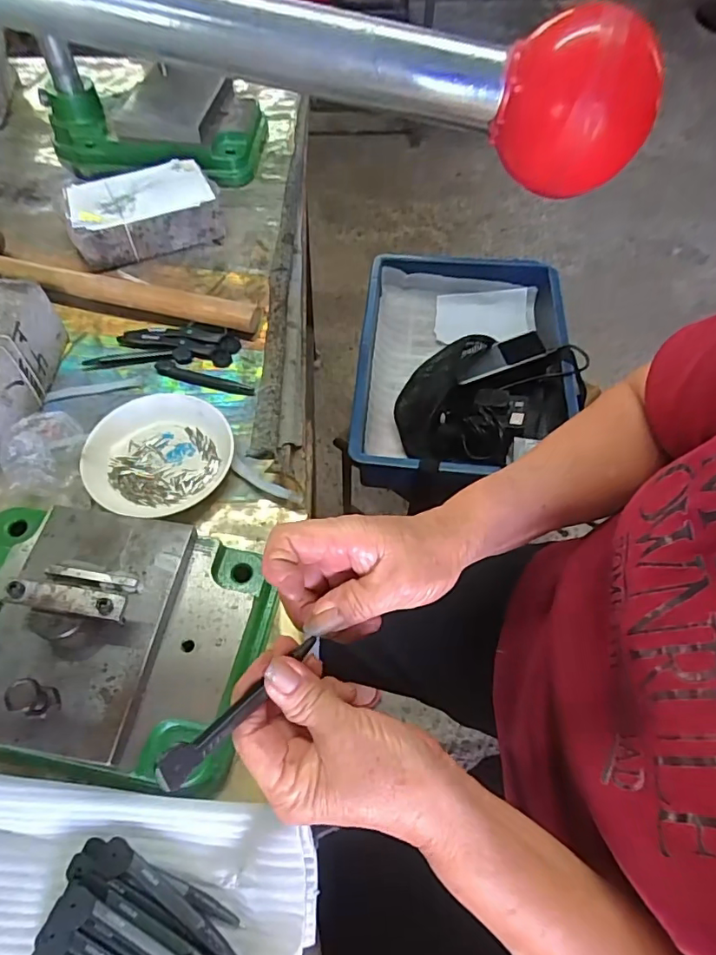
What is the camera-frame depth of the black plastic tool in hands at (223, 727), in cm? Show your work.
Edge pixels: (159, 787), (310, 635)
Real size parallel to the image plane: about 9.9 cm
Size in the image = sqrt((310 - 159)^2 + (787 - 635)^2) = 214 px
Focal length: about 510 px
Distance = focal length * real size / size in the image = 510 * 9.9 / 214 = 23.6 cm
